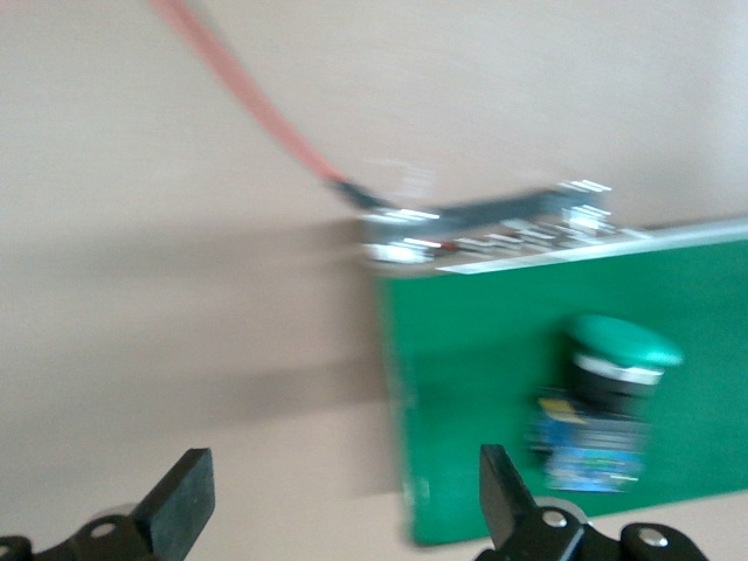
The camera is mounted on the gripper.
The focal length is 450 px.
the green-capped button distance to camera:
20.2cm
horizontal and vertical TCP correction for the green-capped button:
right 11.9cm and up 3.4cm
